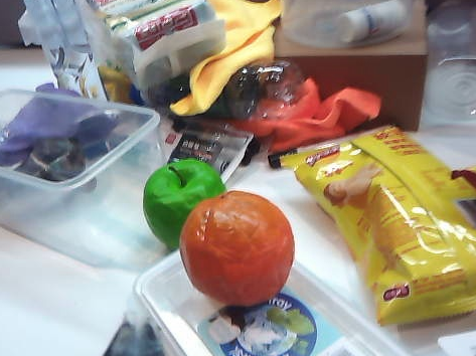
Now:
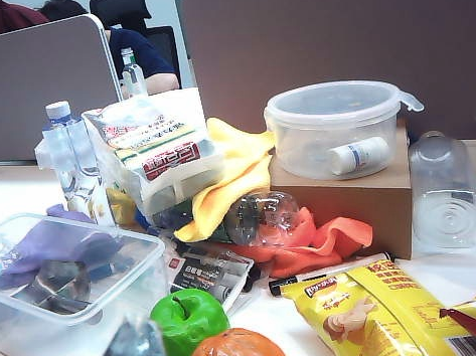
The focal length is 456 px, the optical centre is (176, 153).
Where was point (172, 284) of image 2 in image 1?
[169, 158]
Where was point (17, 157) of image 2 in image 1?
[3, 40]
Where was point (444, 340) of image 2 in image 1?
[452, 202]
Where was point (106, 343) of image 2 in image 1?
[102, 212]
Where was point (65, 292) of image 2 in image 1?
[59, 165]
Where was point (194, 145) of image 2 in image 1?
[191, 10]
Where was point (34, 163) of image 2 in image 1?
[21, 44]
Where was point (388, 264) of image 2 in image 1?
[396, 133]
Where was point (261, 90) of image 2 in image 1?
out of view
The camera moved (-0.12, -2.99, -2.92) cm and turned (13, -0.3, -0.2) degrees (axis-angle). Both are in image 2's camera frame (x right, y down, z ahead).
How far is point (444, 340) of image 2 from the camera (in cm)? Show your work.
Same point in image 1: (452, 202)
Lens distortion: small
Without the rotation = (452, 202) rotated by (-13, 0.3, 0.2) degrees = (470, 313)
Disparity in y = 313 − 340 = -27 px
Pixels from centre = 313 − 153 = 160 px
Depth = (focal length × move down − pixels from centre × move ahead) ÷ disparity = (456 × (-2.99) − 160 × (-2.92)) ÷ (-27) = (-1363.44 − (-467.2)) ÷ (-27) = -896.24 ÷ (-27) = 33.2 cm
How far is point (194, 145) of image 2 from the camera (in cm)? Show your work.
Same point in image 1: (191, 10)
Lens distortion: small
Without the rotation = (191, 10) rotated by (-13, 0.3, 0.2) degrees = (193, 118)
Disparity in y = 118 − 145 = -27 px
Pixels from centre = 118 − 153 = -35 px
Depth = (focal length × move down − pixels from centre × move ahead) ÷ disparity = (456 × (-2.99) − (-35) × (-2.92)) ÷ (-27) = (-1363.44 − 102.2) ÷ (-27) = -1465.64 ÷ (-27) = 54.3 cm
